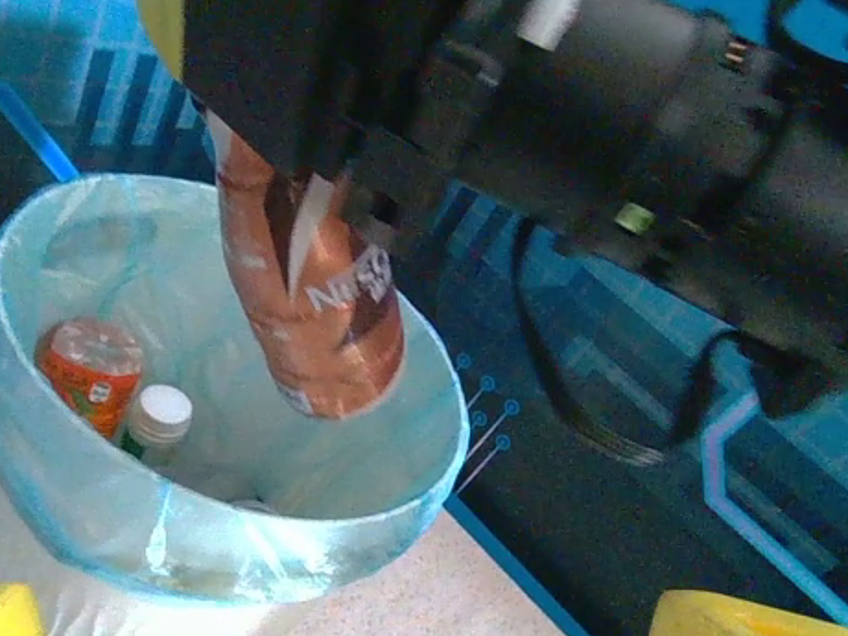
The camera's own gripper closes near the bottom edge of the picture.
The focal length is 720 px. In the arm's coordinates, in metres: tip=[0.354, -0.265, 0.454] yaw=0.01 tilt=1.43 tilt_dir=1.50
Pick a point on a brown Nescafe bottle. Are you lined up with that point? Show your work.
Brown Nescafe bottle: pixel (330, 318)
Spot straight below the gripper: below the picture
Gap right in the picture ≈ 0.017 m
Gap up in the picture ≈ 0.145 m
Picture right, in the arm's axes = (cos(yaw), sin(yaw)) = (cos(0.01), sin(0.01)) = (1.000, 0.010)
Picture up, in the arm's axes = (-sin(yaw), cos(yaw)) = (-0.010, 1.000)
Move = gap right * picture right + gap up * picture up = 0.017 * (1.000, 0.010) + 0.145 * (-0.010, 1.000) = (0.016, 0.145) m
New position = tip + move = (0.354, -0.265) + (0.016, 0.145) = (0.370, -0.120) m
Length of the move = sqrt(0.016^2 + 0.145^2) = 0.146 m
Lined up (within 0.02 m)? 0.146 >= 0.02, so no
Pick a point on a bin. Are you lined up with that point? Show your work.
Bin: pixel (207, 541)
Spot straight below the gripper: below the picture
Gap right in the picture ≈ 0.017 m
Gap up in the picture ≈ 0.132 m
Picture right, in the arm's axes = (cos(yaw), sin(yaw)) = (cos(0.01), sin(0.01)) = (1.000, 0.010)
Picture up, in the arm's axes = (-sin(yaw), cos(yaw)) = (-0.010, 1.000)
Move = gap right * picture right + gap up * picture up = 0.017 * (1.000, 0.010) + 0.132 * (-0.010, 1.000) = (0.016, 0.132) m
New position = tip + move = (0.354, -0.265) + (0.016, 0.132) = (0.370, -0.133) m
Length of the move = sqrt(0.016^2 + 0.132^2) = 0.133 m
Lined up (within 0.02 m)? 0.133 >= 0.02, so no
